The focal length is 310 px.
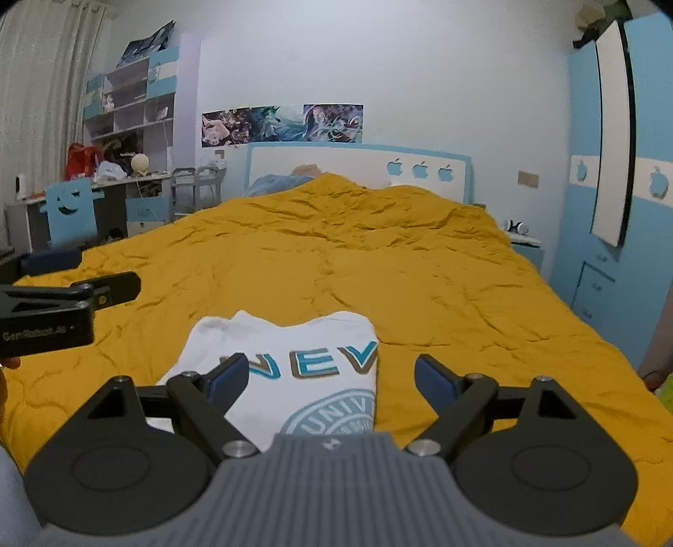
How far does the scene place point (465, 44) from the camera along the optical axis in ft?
4.897

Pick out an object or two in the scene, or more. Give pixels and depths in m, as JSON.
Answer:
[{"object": "cluttered desk", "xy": [117, 184], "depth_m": 1.917}, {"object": "white headboard", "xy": [357, 169], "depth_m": 1.940}, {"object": "mustard-yellow bedspread", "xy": [420, 269], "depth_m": 0.816}, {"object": "blue chair", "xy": [74, 215], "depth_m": 1.470}]

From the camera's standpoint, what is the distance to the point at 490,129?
5.531ft

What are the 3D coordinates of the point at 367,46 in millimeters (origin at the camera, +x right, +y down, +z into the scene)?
(228, -1609, 1653)

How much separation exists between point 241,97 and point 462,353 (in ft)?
7.548

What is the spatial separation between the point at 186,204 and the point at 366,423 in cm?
212.8

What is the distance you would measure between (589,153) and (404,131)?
1.250 meters

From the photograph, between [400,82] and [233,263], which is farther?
[400,82]

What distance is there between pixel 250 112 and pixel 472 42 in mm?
1664

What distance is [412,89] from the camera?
1715 millimetres

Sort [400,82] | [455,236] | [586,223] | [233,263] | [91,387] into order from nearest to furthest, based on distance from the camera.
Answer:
[91,387]
[233,263]
[455,236]
[586,223]
[400,82]

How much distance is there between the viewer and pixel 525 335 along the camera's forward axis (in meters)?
0.492

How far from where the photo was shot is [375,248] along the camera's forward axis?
3.444 feet

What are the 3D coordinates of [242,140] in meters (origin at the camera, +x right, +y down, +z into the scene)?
(-0.679, -1.069, 2.072)

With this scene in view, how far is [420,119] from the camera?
1779mm

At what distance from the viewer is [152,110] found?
1888mm

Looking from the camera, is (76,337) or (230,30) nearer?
(76,337)

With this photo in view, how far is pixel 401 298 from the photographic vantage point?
63.6 cm
